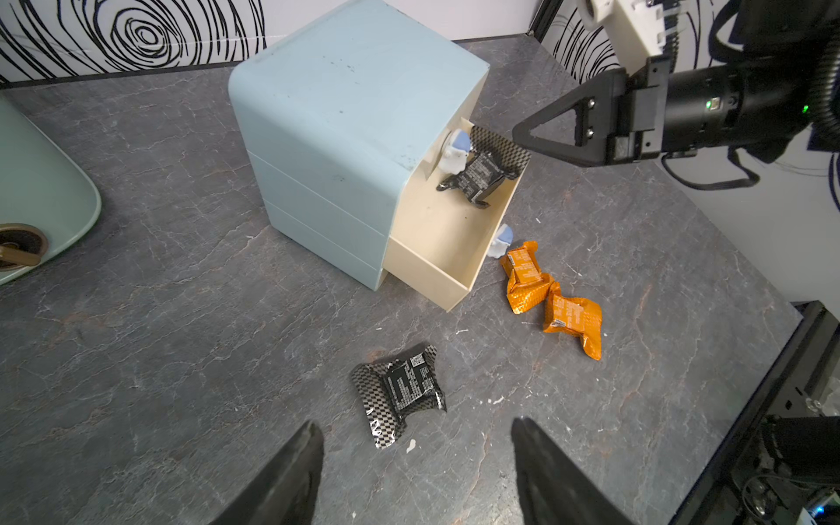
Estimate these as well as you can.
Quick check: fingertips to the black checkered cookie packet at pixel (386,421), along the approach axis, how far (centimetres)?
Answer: 10.8 cm
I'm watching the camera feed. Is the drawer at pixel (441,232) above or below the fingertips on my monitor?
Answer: above
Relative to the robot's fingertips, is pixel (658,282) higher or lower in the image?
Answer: higher
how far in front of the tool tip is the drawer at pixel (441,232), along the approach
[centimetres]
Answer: 21.6 cm
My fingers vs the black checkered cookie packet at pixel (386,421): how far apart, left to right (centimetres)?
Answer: left by 2.6 cm
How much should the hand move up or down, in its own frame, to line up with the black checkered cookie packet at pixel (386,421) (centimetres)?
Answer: down by 14.1 cm
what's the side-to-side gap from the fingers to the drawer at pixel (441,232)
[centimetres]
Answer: right by 2.5 cm
